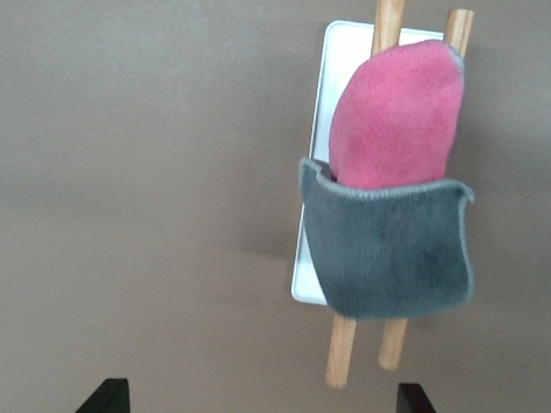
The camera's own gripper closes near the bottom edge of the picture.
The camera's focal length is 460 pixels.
In the wrist camera image, what side-to-side and up-down translation aligns the tool tip with the cloth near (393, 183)?
a: 2.7 inches left and 3.3 inches up
b: 2.7 inches left and 3.3 inches down
c: 2.7 inches right and 3.3 inches up
d: 2.7 inches right and 3.3 inches down

c

